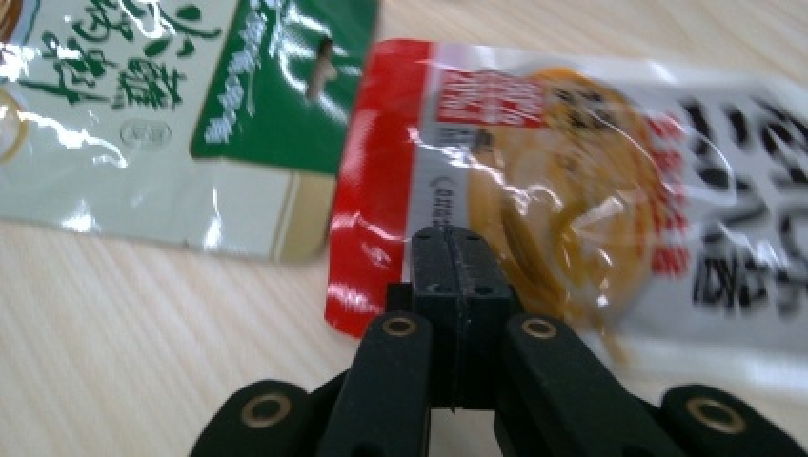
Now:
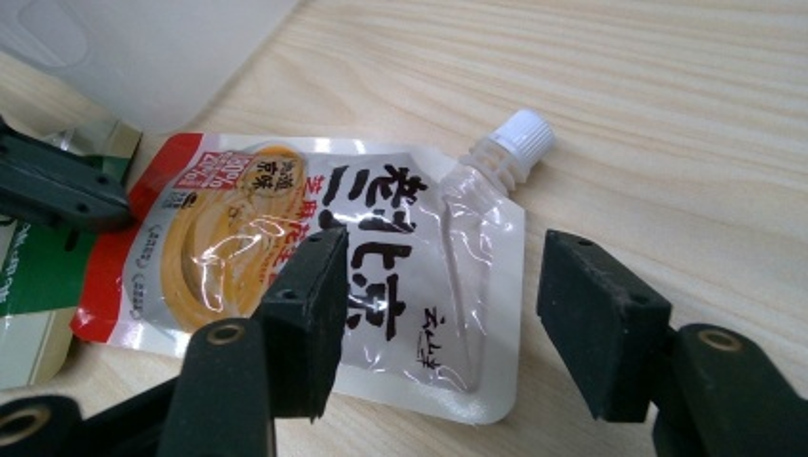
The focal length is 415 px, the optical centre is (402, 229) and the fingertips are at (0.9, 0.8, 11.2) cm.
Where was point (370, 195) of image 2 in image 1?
[769, 145]
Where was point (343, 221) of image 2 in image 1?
[748, 181]
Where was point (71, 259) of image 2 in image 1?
[314, 114]
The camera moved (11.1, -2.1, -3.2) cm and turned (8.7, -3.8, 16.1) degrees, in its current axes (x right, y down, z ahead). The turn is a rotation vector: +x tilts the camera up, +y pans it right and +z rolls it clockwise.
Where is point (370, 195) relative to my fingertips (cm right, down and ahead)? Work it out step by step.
Same point in image 1: (769, 145)
Lens distortion: small
Corrected for the turn = (769, 145) rotated by (-8.7, 3.8, -16.1) degrees = (775, 102)
Parallax in x = 775 - 370 = 405 px
Pixels from centre = 775 - 402 = 373 px
Depth = (focal length * move right - pixels from centre * move ahead) / parallax = (415 * 11.1 - 373 * (-3.2)) / 405 = (4606.5 - (-1193.6)) / 405 = 5800.1 / 405 = 14.3 cm
Right of the camera = (x - centre x) * depth / focal length = (370 - 402) * 14.3 / 415 = -1.1 cm
Down from the camera = (y - centre y) * depth / focal length = (195 - 229) * 14.3 / 415 = -1.2 cm
From the fingertips = (right, down, depth) - fingertips = (-1.1, -1.2, 14.3) - (0.9, 0.8, 11.2) = (-2.0, -2.0, 3.1) cm
Between the fingers? no
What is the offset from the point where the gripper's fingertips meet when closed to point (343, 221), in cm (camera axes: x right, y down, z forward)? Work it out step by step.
Same point in image 1: (748, 181)
Lens distortion: small
Corrected for the turn = (748, 181) rotated by (-8.7, 3.8, -16.1) degrees = (768, 141)
Parallax in x = 768 - 343 = 425 px
Pixels from centre = 768 - 402 = 366 px
Depth = (focal length * move right - pixels from centre * move ahead) / parallax = (415 * 11.1 - 366 * (-3.2)) / 425 = (4606.5 - (-1171.2)) / 425 = 5777.7 / 425 = 13.6 cm
Right of the camera = (x - centre x) * depth / focal length = (343 - 402) * 13.6 / 415 = -1.9 cm
Down from the camera = (y - centre y) * depth / focal length = (221 - 229) * 13.6 / 415 = -0.3 cm
From the fingertips = (right, down, depth) - fingertips = (-1.9, -0.3, 13.6) - (0.9, 0.8, 11.2) = (-2.8, -1.1, 2.4) cm
Between the fingers? no
